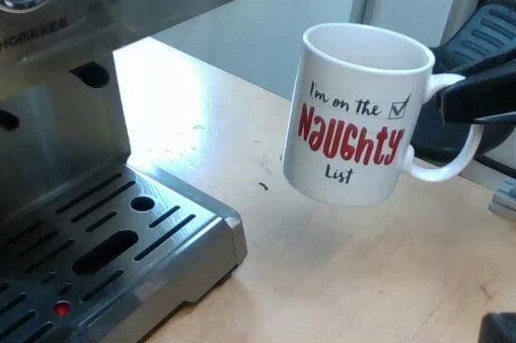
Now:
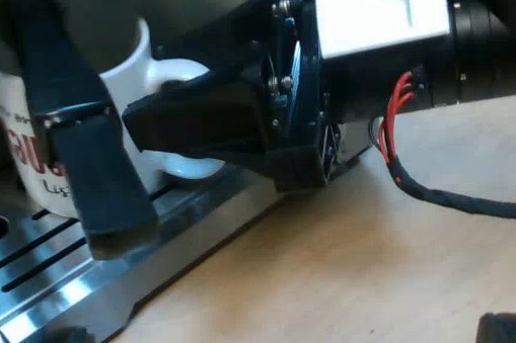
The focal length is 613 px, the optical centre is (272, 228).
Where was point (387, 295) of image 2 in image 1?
out of view
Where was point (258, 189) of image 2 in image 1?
[134, 318]
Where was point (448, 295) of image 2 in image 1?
out of view
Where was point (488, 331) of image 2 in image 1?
on the gripper
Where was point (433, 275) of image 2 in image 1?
out of view
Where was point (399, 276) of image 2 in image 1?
out of view
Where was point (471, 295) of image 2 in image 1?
out of view
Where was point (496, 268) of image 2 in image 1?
out of view
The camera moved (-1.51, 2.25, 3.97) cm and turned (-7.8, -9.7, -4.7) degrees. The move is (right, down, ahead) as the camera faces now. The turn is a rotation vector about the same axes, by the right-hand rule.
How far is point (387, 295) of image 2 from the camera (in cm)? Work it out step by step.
Match in image 1: out of view, so can't triangulate
Depth by eye ~ 39.4 cm
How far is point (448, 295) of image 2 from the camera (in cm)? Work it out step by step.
Match in image 1: out of view, so can't triangulate
Depth by eye ~ 39.8 cm
